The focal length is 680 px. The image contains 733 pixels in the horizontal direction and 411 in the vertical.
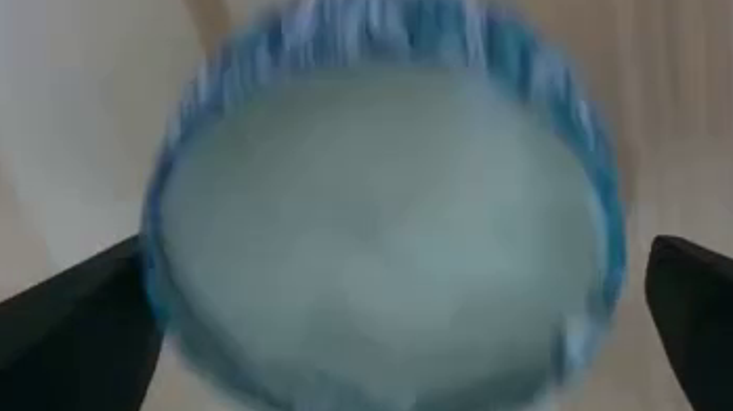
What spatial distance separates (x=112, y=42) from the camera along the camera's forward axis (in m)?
0.10

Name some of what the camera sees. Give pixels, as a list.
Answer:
- round blue-rimmed candle [381,258]

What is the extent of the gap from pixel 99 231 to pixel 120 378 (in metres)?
0.04

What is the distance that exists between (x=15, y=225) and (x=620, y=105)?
0.11 m

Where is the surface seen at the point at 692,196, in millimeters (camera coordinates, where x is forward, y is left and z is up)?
(113, -53, 2)

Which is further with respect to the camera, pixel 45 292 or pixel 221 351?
pixel 221 351

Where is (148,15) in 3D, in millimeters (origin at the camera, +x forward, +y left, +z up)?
(100, 33, 29)

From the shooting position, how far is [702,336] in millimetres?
96

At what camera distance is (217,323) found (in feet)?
0.34

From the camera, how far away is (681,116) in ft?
0.35

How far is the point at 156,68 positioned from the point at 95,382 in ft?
0.16

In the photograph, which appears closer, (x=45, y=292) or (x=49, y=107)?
(x=45, y=292)

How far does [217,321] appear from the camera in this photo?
0.10m

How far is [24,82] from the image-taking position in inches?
4.21

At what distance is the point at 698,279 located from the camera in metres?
0.10

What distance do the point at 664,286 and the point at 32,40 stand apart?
104 mm

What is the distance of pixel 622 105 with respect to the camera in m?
0.11

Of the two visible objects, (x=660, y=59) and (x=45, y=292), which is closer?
(x=45, y=292)
